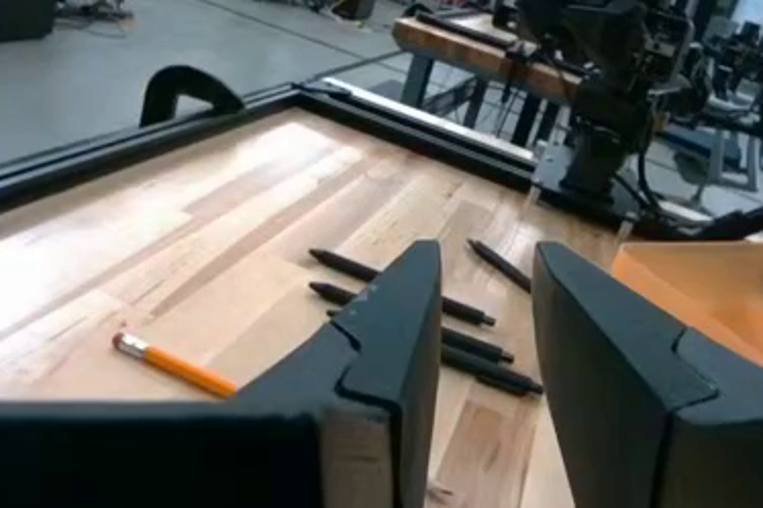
Are your fingers closer to the pen at [458, 309] or the pencil at [131, 345]?
The pencil
